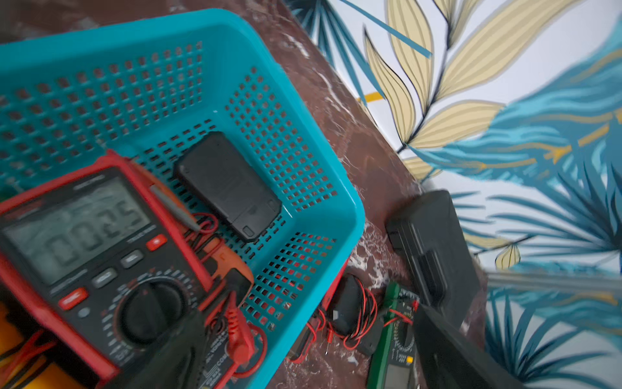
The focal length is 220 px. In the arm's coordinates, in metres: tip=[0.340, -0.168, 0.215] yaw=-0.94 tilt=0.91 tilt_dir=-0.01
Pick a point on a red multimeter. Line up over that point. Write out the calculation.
Red multimeter: at (85, 252)
Spot straight below the gripper: (216, 278)
Gap right in the image ≈ -0.089 m
Gap up in the image ≈ 0.025 m
Image right, in the arm's axes = (cos(yaw), sin(yaw)) = (cos(-0.94), sin(-0.94)) = (0.590, -0.808)
Image up, in the arm's axes = (-sin(yaw), cos(yaw)) = (0.808, 0.590)
Move = gap right × image right + gap up × image up = -0.089 × (0.590, -0.808) + 0.025 × (0.808, 0.590) = (-0.032, 0.087) m
New position = tip + move = (0.340, -0.168) + (-0.032, 0.087) = (0.308, -0.081) m
Length of the move = √((-0.032)² + 0.087²) = 0.093 m
Lined up before the move (within 0.02 m)? 0.093 ≥ 0.02, so no
